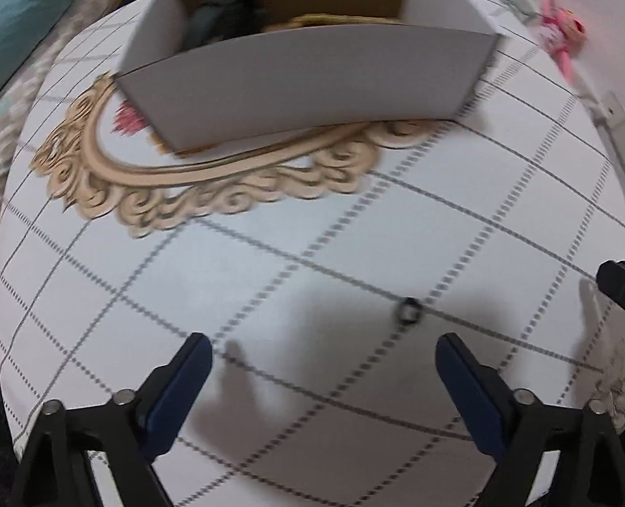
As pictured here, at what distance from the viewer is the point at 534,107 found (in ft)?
0.52

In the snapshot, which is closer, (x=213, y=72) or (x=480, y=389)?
(x=480, y=389)

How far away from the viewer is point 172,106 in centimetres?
11.9

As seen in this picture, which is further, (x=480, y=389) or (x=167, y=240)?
(x=167, y=240)

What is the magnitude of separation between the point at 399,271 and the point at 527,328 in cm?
8.4

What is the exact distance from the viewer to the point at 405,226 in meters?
0.14

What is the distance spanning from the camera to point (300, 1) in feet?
0.53

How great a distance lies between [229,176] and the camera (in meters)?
0.15

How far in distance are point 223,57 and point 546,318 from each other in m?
0.21

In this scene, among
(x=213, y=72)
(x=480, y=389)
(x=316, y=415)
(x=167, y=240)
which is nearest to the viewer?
(x=480, y=389)

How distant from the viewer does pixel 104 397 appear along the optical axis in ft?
0.43

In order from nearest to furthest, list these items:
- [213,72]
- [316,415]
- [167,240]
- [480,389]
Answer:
1. [480,389]
2. [213,72]
3. [316,415]
4. [167,240]

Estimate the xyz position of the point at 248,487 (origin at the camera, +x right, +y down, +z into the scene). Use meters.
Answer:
(-0.035, 0.125, 0.118)

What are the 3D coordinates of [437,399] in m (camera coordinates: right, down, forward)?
(0.062, 0.073, 0.125)

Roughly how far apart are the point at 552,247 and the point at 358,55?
15.5cm

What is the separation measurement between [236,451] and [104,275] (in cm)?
12.5

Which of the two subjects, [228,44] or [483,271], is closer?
[228,44]

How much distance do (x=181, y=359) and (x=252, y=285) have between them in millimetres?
56

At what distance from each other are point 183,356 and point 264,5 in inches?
9.09

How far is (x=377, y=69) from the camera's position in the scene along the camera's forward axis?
0.12 m

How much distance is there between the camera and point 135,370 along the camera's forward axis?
134 millimetres

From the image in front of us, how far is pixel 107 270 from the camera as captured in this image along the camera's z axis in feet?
0.48

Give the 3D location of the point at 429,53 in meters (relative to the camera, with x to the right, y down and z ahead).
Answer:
(0.052, -0.091, 0.104)
